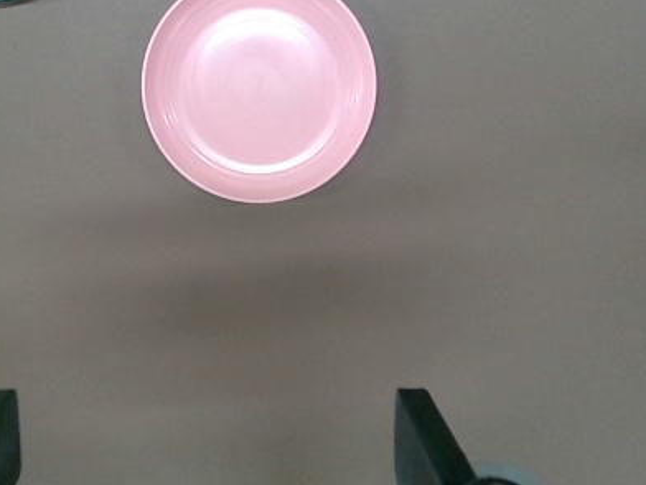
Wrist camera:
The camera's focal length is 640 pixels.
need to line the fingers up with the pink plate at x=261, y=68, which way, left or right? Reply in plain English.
Confirmed: right.
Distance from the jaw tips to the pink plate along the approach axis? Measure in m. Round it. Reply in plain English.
Approx. 0.40 m.
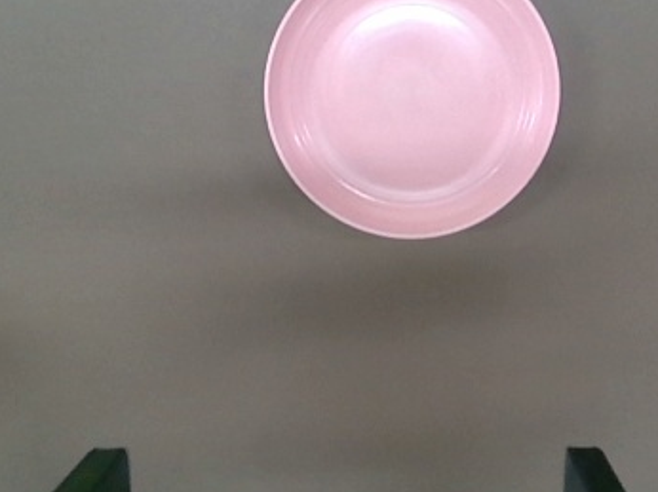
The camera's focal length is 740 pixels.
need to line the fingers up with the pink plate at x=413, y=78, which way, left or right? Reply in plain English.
Confirmed: right.
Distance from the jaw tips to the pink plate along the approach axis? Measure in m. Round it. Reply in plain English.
Approx. 0.36 m.
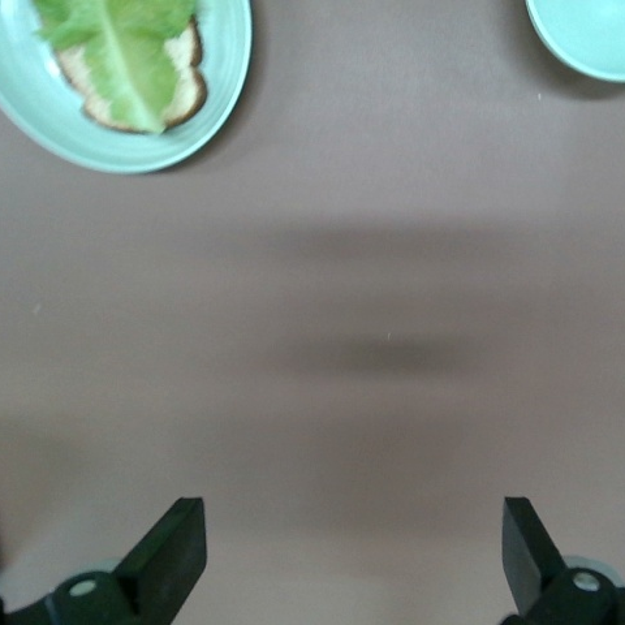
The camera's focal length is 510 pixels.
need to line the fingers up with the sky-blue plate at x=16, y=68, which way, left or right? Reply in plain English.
Confirmed: left.
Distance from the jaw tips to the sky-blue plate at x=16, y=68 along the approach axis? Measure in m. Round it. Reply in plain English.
Approx. 0.22 m.
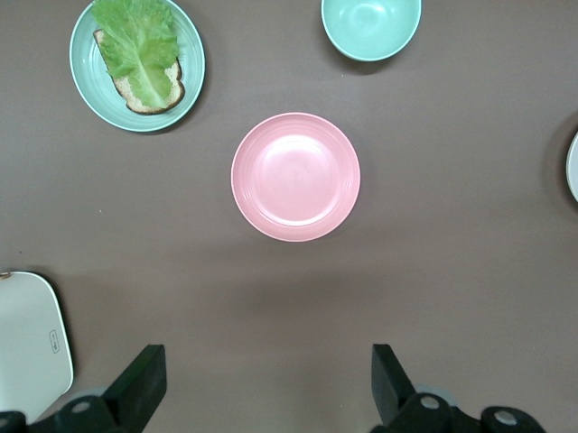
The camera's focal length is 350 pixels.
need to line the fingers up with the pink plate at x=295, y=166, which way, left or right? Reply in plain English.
Confirmed: right.
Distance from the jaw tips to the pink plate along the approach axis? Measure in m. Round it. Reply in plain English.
Approx. 0.40 m.
